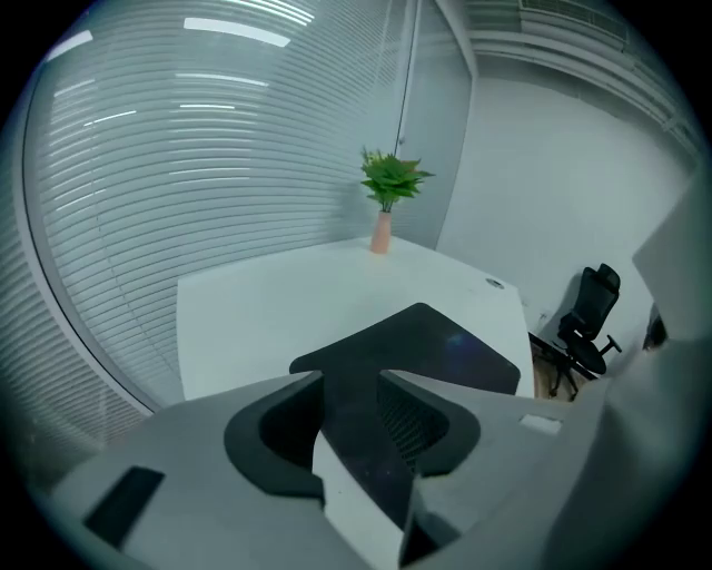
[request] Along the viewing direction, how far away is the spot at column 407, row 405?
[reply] about 70 mm
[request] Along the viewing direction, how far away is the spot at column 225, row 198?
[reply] about 299 mm
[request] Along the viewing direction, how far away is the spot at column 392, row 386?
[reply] about 84 mm
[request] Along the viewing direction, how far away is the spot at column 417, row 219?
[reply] about 1054 mm
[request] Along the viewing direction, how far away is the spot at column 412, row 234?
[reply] about 1077 mm
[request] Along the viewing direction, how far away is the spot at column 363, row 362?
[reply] about 196 mm
